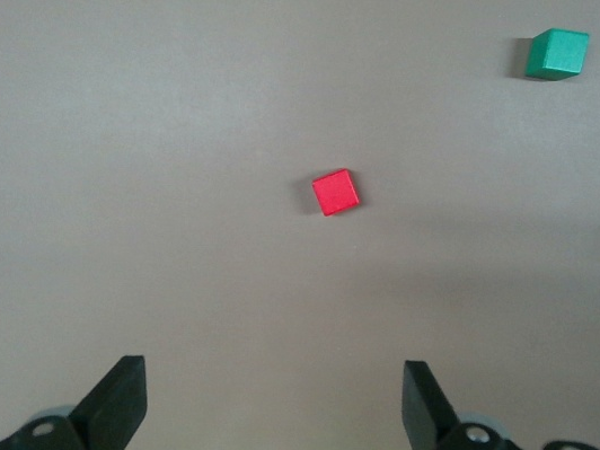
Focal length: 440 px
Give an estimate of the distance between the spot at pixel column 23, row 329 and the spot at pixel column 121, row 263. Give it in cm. 19.7 centimeters.
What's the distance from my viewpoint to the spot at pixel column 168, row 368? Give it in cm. 68.0 centimeters.
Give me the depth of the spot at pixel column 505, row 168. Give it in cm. 61.0 centimeters.
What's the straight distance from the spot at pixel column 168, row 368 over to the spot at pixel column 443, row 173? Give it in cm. 50.7 centimeters.
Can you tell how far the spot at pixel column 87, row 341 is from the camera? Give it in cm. 67.8 centimeters.
